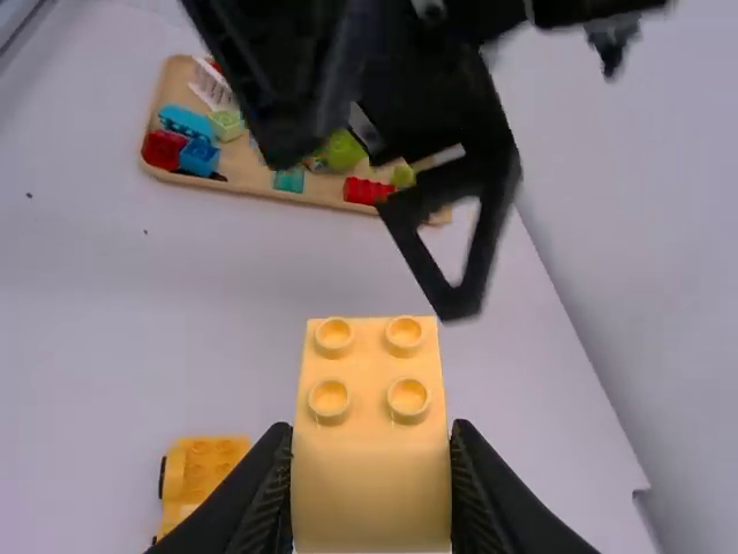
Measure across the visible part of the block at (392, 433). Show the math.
Actual size ≈ 3.0 cm
Endpoints: (293, 435), (447, 433)
Size in the image = √((447 - 293)² + (435 - 433)²) = 154 px
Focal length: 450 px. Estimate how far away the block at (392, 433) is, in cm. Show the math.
Depth = focal length · actual size / size in the image = 450 · 3.0 / 154 = 8.8 cm
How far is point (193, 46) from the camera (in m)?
0.663
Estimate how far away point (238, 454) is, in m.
0.307
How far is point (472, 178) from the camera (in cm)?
18.8
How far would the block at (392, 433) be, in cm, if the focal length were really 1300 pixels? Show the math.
Depth = focal length · actual size / size in the image = 1300 · 3.0 / 154 = 25.3 cm
